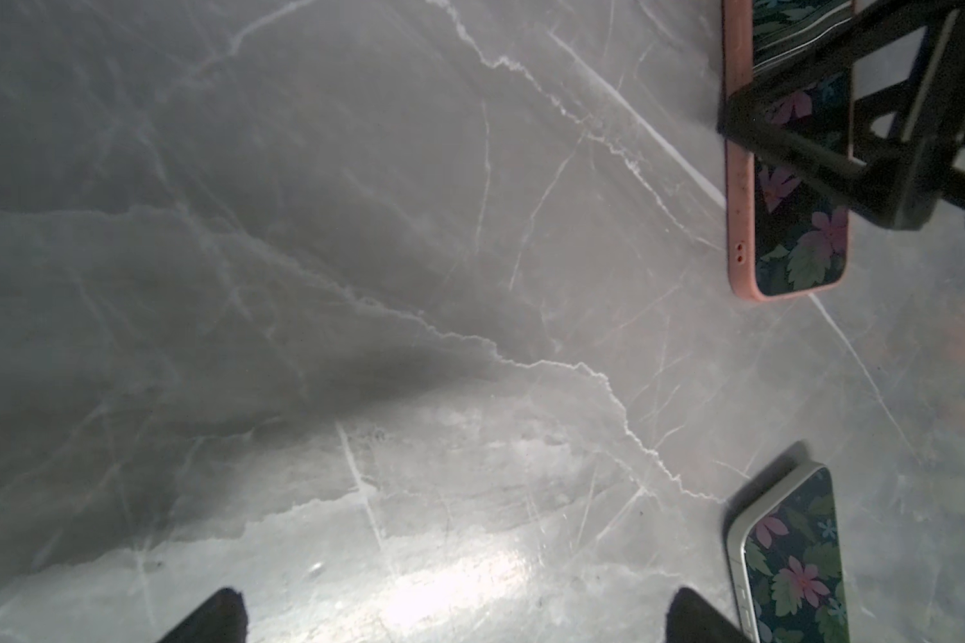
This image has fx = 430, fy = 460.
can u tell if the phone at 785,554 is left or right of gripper Right.
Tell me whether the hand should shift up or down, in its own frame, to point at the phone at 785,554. Down.
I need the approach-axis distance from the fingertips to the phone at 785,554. Roughly 8.6cm.
